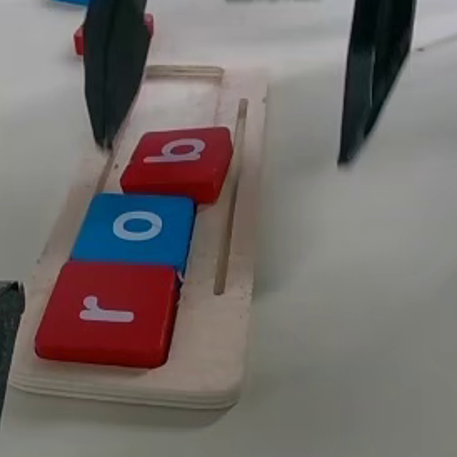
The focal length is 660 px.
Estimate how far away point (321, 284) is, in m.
0.190
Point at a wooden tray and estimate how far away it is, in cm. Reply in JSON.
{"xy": [202, 377], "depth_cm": 16.2}
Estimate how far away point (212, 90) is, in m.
0.283
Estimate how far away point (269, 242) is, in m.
0.205
